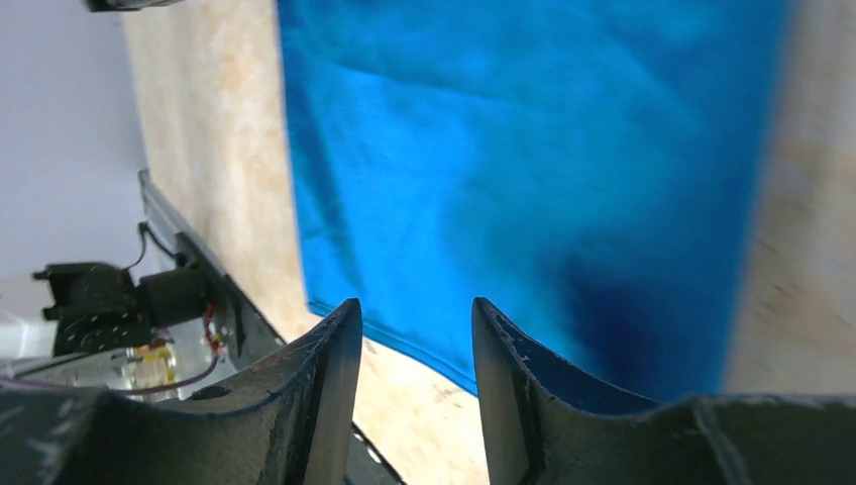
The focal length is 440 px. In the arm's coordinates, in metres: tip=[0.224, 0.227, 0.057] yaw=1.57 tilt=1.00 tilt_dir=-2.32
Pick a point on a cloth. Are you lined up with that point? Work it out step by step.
Cloth: pixel (527, 135)
Going straight down, the gripper lands at: (495, 278)
Offset right in the picture ≈ 0.013 m
Offset up in the picture ≈ 0.056 m
Picture right, in the arm's axes = (cos(yaw), sin(yaw)) = (cos(1.57), sin(1.57)) = (0.001, 1.000)
Picture up, in the arm's axes = (-sin(yaw), cos(yaw)) = (-1.000, 0.001)
Move = offset right × picture right + offset up × picture up = 0.013 × (0.001, 1.000) + 0.056 × (-1.000, 0.001) = (-0.056, 0.013) m
New position = tip + move = (0.224, 0.227) + (-0.056, 0.013) = (0.168, 0.240) m
Length of the move = √((-0.056)² + 0.013²) = 0.057 m
Lined up (within 0.02 m)? 0.057 ≥ 0.02, so no
